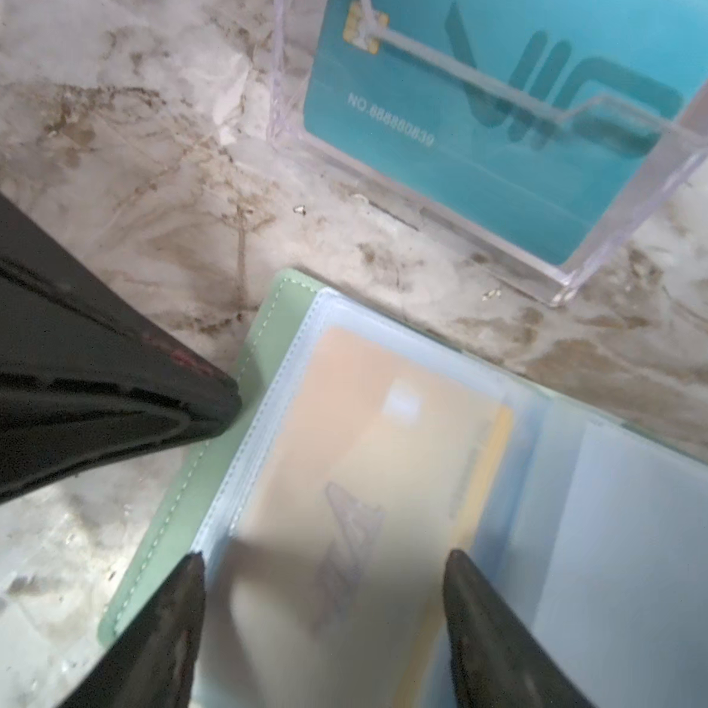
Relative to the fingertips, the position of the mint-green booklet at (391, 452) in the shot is higher.
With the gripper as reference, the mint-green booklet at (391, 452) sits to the right.
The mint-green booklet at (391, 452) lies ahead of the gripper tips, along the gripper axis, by 0.7 inches.
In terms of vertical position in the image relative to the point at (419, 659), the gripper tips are further up.
